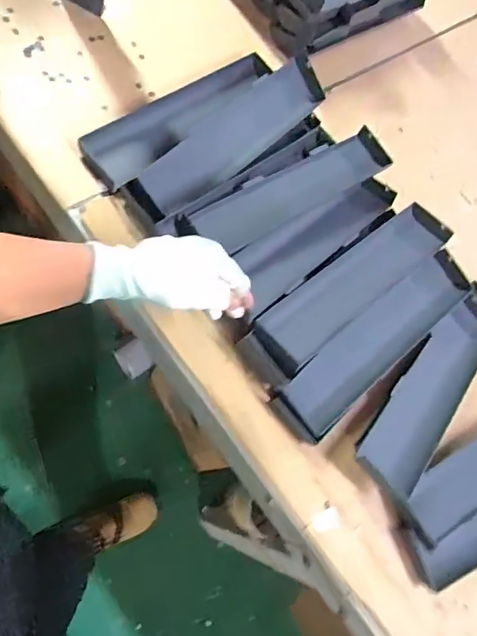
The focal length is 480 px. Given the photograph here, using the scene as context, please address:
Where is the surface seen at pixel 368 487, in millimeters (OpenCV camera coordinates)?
(164, 214, 600)

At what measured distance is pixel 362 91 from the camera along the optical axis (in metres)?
0.822

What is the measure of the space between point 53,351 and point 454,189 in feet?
3.265

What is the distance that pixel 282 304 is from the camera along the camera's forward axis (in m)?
0.583

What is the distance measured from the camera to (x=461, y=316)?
688 mm

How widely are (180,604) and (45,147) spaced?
1106 millimetres

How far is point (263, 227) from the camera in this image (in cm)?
61.9

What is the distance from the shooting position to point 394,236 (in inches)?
26.51

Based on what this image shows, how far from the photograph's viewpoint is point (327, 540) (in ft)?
1.828

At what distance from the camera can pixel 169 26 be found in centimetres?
81.3

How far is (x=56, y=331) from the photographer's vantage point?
1232mm

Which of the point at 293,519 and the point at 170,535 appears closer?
the point at 293,519

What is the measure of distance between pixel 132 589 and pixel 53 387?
561 millimetres

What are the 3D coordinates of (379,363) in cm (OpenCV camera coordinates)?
(18.7, 6.0, 63.4)

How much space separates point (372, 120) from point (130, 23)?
44.7 centimetres

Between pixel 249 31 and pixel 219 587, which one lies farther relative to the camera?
pixel 219 587

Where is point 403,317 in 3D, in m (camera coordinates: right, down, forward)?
(0.229, -0.001, 0.660)

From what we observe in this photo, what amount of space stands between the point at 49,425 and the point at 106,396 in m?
0.155

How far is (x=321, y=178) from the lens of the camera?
0.679 metres

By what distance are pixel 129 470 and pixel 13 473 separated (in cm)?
27.8

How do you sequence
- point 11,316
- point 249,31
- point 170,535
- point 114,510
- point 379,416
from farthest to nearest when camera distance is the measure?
point 170,535, point 114,510, point 249,31, point 379,416, point 11,316

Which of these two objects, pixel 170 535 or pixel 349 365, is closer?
pixel 349 365

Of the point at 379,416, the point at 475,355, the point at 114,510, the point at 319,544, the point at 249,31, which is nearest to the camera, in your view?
the point at 319,544
